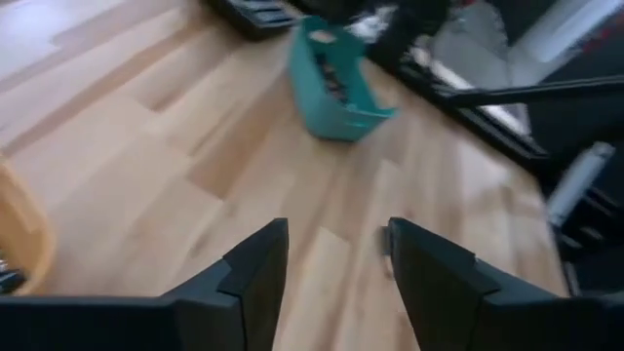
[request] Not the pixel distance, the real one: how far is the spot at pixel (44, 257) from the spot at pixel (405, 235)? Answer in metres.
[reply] 0.158 m
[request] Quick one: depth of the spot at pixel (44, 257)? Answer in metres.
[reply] 0.141 m
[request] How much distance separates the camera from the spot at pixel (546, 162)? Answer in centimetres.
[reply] 55.6 cm
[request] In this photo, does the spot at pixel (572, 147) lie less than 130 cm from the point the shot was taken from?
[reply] yes
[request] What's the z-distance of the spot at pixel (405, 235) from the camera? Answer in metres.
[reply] 0.090 m
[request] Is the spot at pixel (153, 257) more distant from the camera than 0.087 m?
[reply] yes
